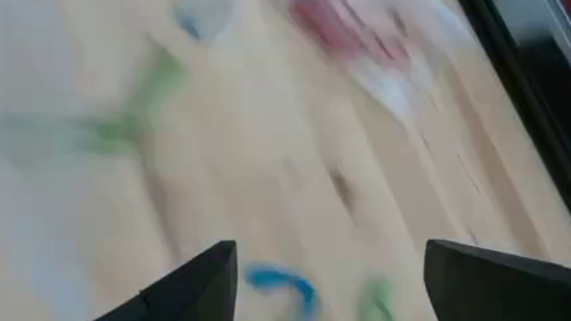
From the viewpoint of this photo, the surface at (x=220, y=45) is 33.7 cm away.
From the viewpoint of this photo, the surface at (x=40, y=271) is 24.1 cm away.
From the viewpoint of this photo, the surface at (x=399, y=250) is 32.5 cm away.
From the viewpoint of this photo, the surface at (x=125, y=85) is 29.9 cm away.
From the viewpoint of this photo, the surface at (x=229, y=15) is 35.0 cm away.
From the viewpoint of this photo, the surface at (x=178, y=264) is 26.7 cm away.
